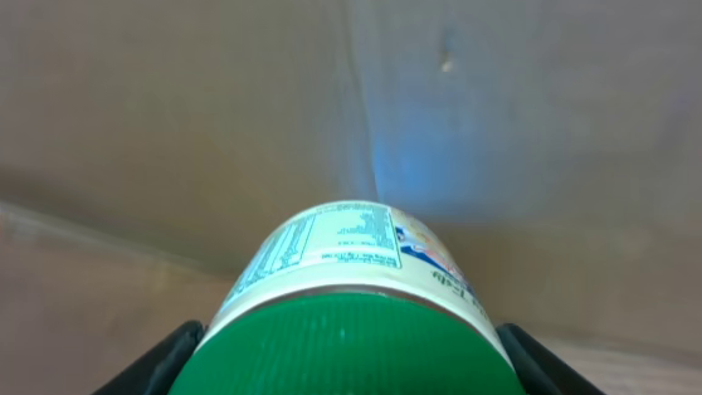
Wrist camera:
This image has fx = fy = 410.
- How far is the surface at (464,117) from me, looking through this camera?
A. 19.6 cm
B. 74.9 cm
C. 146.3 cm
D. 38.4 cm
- A.
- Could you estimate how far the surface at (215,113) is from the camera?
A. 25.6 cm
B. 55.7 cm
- A.
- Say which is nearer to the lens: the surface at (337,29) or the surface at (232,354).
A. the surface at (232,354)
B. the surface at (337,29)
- A.
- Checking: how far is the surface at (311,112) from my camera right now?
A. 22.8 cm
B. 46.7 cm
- A.
